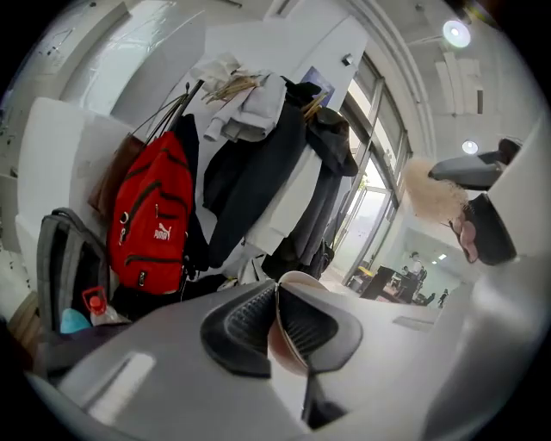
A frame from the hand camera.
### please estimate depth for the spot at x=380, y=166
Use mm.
2031 mm

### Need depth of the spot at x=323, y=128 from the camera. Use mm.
439 mm

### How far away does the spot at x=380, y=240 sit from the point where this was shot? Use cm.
313.6 cm

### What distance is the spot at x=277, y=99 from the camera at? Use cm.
44.2 cm

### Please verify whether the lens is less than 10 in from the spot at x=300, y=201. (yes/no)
no

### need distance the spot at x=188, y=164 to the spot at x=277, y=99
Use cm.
46.0 cm

